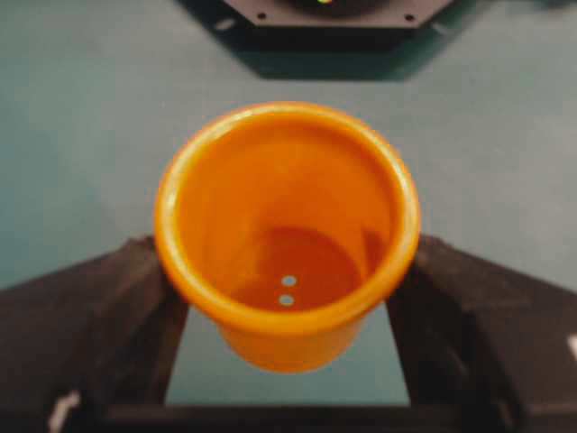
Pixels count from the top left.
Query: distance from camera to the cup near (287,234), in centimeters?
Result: 16.0cm
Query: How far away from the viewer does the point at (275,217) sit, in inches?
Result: 6.2in
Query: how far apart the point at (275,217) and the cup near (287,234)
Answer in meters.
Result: 0.007m
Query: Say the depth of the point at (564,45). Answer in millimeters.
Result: 283mm
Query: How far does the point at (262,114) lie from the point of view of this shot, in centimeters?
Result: 13.1cm
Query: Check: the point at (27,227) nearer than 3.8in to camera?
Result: no
